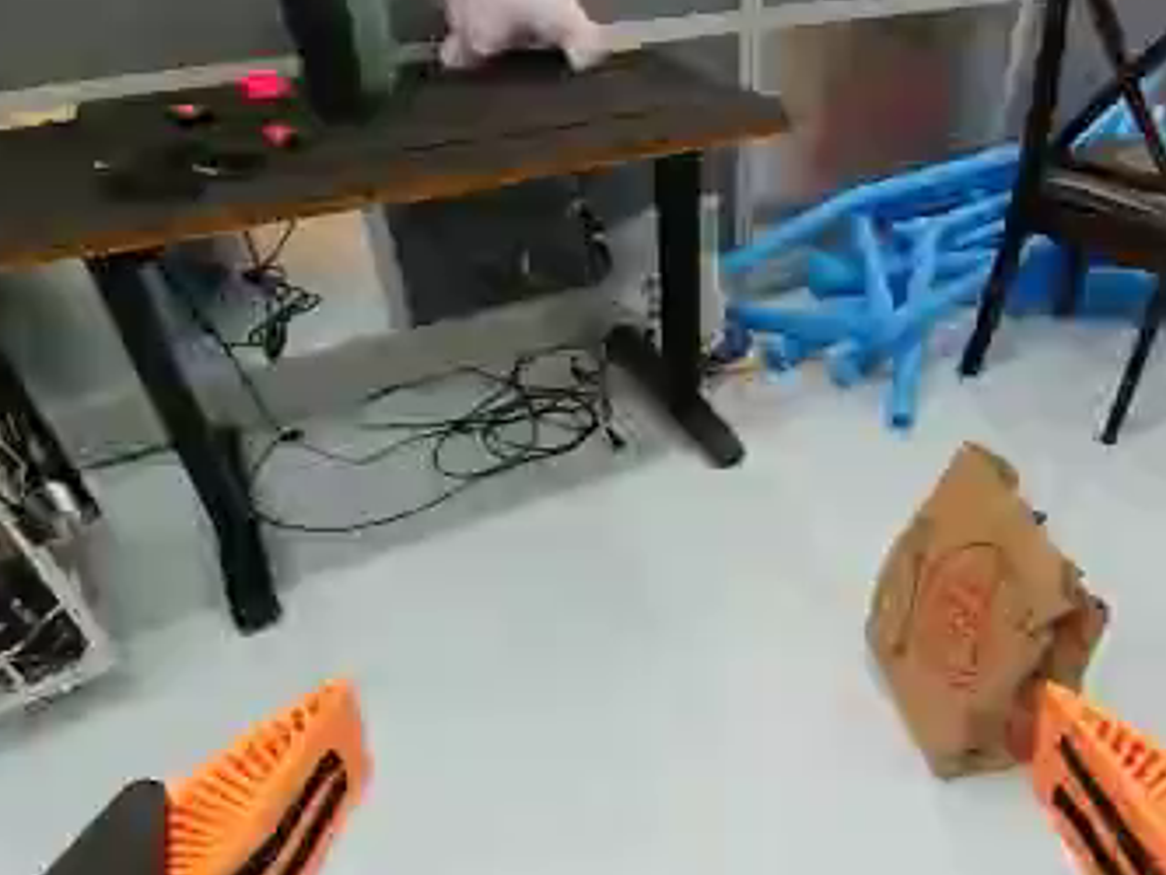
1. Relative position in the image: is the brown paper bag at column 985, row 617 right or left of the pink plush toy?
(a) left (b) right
b
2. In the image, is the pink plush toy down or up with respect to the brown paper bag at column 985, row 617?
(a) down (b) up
b
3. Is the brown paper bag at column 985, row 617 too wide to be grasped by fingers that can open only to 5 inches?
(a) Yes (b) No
a
